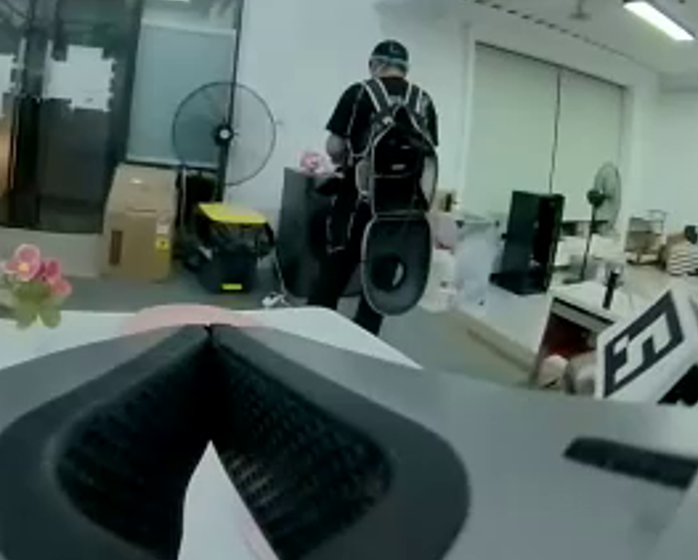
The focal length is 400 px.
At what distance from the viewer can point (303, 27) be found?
3218 mm

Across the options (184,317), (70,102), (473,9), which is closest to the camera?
(184,317)

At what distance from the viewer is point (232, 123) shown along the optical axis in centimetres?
327.7

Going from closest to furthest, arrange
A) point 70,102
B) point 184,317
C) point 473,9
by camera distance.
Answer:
point 184,317 → point 70,102 → point 473,9

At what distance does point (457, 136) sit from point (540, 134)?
171.4 centimetres

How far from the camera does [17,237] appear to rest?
9.028 feet

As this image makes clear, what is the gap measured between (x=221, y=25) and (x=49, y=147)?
2049 millimetres

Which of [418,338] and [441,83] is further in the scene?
[441,83]

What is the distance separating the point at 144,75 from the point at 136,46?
289 millimetres

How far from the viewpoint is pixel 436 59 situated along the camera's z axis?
402.8 cm

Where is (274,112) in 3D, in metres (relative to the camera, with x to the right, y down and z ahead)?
(-0.616, -1.476, 3.387)

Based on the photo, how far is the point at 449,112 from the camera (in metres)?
4.34

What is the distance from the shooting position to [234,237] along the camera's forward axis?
263.0 centimetres

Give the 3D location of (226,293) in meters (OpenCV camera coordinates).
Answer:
(-0.851, 0.123, 2.891)

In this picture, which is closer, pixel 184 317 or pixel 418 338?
pixel 184 317

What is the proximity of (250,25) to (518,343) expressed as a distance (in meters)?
3.44

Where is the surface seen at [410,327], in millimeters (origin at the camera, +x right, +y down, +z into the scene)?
(452, 357, 3261)

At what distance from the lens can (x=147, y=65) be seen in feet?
9.63

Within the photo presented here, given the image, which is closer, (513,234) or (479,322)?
(479,322)

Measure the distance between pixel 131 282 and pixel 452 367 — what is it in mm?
2208

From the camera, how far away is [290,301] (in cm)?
301.6

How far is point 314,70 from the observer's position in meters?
3.42

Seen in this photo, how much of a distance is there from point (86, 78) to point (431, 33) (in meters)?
3.60
